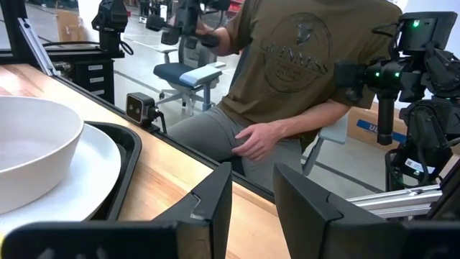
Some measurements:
Prompt: The tray @ [125, 137]: nearer than 22 cm to the end effector's fingertips? Return a boolean.
Response: false

